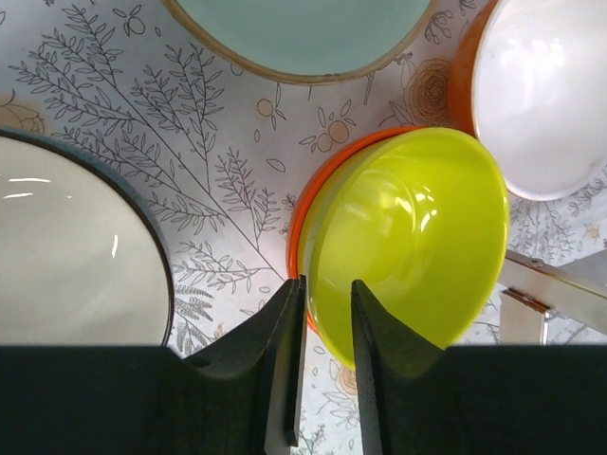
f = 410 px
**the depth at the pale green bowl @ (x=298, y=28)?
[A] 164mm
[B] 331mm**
A

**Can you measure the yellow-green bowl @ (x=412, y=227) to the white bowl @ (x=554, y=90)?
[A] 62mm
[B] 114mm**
B

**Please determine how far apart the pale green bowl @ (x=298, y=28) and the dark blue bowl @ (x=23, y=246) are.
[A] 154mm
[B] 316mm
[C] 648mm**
A

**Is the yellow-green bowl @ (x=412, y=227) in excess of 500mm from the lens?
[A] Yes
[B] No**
B

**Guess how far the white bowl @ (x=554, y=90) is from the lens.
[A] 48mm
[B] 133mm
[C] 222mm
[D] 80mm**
C

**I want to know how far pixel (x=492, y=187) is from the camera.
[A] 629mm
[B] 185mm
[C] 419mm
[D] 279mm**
B

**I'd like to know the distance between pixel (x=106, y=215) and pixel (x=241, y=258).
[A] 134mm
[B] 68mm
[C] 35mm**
B

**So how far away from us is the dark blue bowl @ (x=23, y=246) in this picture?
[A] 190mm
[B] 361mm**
A

